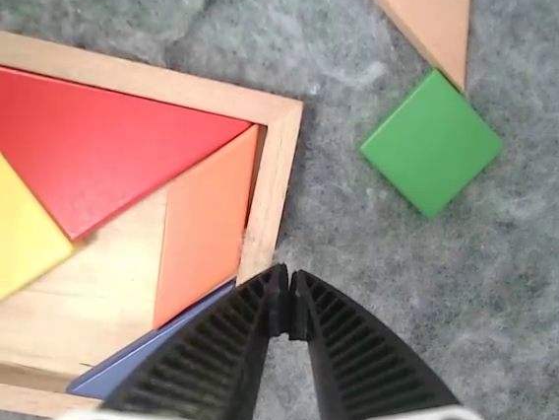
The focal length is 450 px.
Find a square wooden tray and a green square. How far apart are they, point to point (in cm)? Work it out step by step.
Square wooden tray: at (62, 327), depth ≈ 15.7 cm
Green square: at (434, 145), depth ≈ 14.9 cm
Difference in the image plane ≈ 14.2 cm
Depth difference = 15.7 − 14.9 = 0.8 cm
Straight-line distance = √(difference in the image plane² + depth difference²) = √(14.2² + 0.8²) = 14.2 cm
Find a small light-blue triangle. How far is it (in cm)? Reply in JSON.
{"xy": [96, 383], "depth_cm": 15.4}
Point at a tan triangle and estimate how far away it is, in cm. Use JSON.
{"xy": [427, 7], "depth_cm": 14.2}
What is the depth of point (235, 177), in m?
0.145
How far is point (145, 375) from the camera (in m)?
0.086
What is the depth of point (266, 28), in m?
0.148
